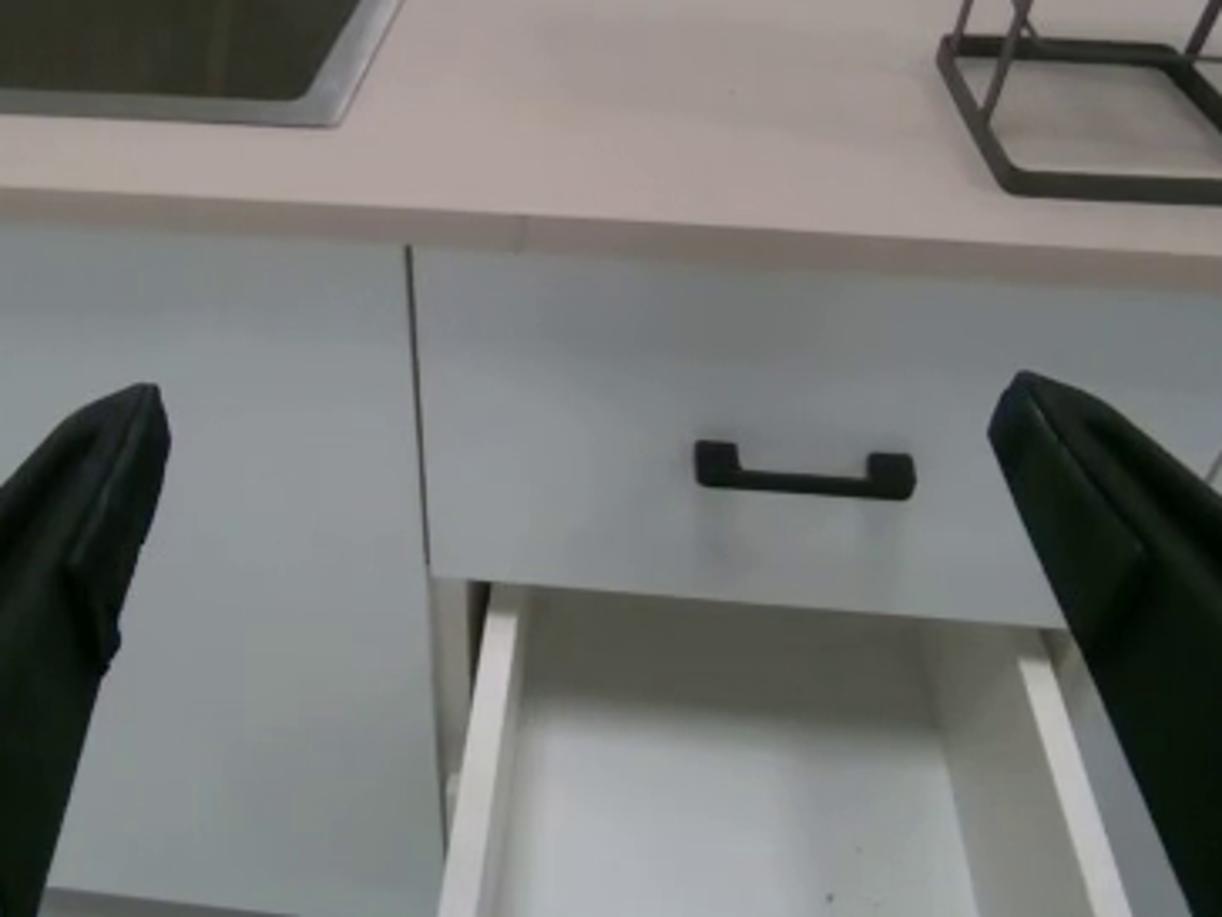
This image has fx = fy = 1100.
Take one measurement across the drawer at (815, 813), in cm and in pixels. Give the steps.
Physical size ~ 31.7 cm
Edges: (461, 785), (1103, 837)
Size in pixels = sqrt((1103 - 461)**2 + (837 - 785)**2) = 644 px
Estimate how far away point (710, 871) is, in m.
0.656
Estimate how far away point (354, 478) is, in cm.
55.1
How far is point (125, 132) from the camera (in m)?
0.482
